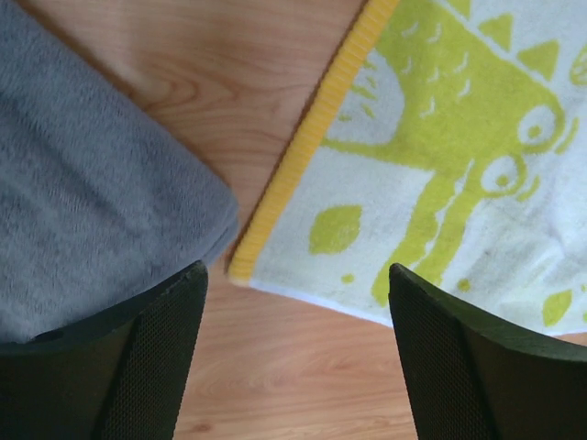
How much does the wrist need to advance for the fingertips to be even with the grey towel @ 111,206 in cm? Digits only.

2.9

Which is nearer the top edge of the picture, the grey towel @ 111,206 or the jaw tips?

The grey towel @ 111,206.

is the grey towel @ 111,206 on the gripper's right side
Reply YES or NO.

NO.

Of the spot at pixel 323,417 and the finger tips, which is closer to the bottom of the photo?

The spot at pixel 323,417.

